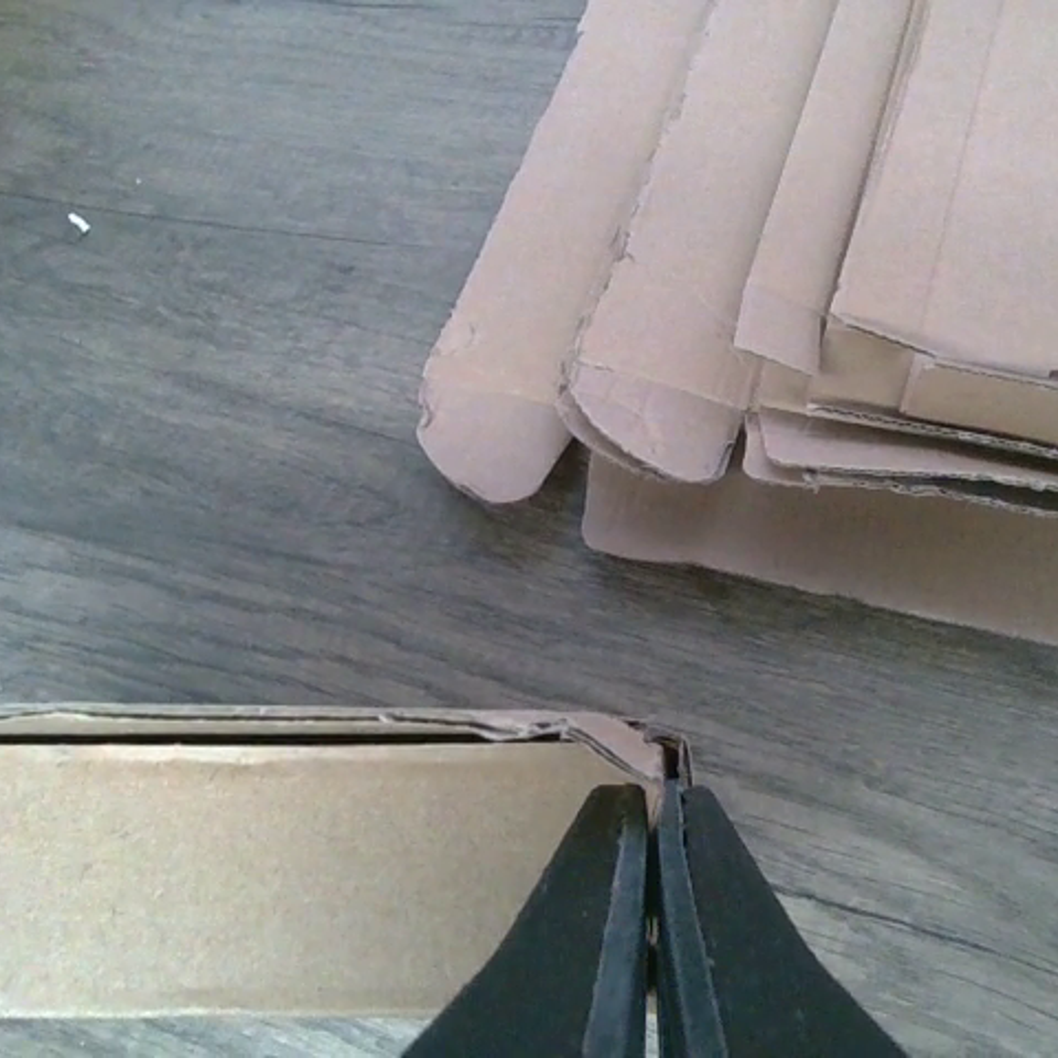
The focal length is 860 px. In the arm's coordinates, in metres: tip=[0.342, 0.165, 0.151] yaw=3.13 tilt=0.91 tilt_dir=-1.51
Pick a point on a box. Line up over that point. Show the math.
Box: pixel (146, 860)
Where the gripper would land: (649, 839)
Offset right in the picture: about -0.060 m
Offset up in the picture: about -0.002 m
Picture right, in the arm's axes = (cos(yaw), sin(yaw)) = (cos(3.13), sin(3.13)) = (-1.000, 0.012)
Picture up, in the arm's axes = (-sin(yaw), cos(yaw)) = (-0.012, -1.000)
Move = offset right * picture right + offset up * picture up = -0.060 * (-1.000, 0.012) + (-0.002) * (-0.012, -1.000) = (0.060, 0.001) m
Goal = tip + move = (0.342, 0.165) + (0.060, 0.001) = (0.402, 0.166) m
Length of the move = sqrt(0.060^2 + 0.001^2) = 0.060 m
Lined up to begin with (within 0.02 m)? 0.060 >= 0.02, so no
